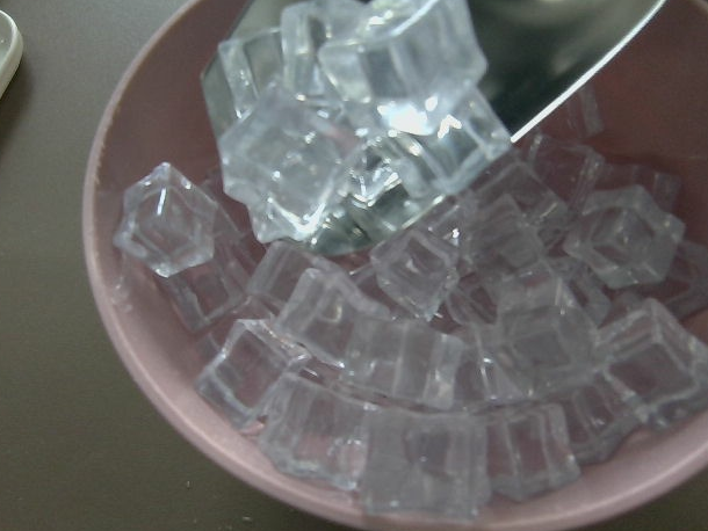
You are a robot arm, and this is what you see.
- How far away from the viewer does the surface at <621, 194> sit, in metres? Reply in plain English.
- The range from the camera to the surface at <621, 194> is 0.19 metres.
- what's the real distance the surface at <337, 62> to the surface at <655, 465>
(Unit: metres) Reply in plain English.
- The 3D distance between the surface at <337, 62> and the surface at <655, 465> comes to 0.12 metres.
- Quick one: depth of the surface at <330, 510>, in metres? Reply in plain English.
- The depth of the surface at <330, 510> is 0.13 metres.
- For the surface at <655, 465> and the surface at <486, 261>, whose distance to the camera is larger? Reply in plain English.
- Between the surface at <655, 465> and the surface at <486, 261>, the greater distance from the camera belongs to the surface at <486, 261>.
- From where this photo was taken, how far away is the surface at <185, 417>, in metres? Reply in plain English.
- In this image, the depth of the surface at <185, 417> is roughly 0.13 metres.
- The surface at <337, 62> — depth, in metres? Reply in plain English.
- The surface at <337, 62> has a depth from the camera of 0.12 metres.
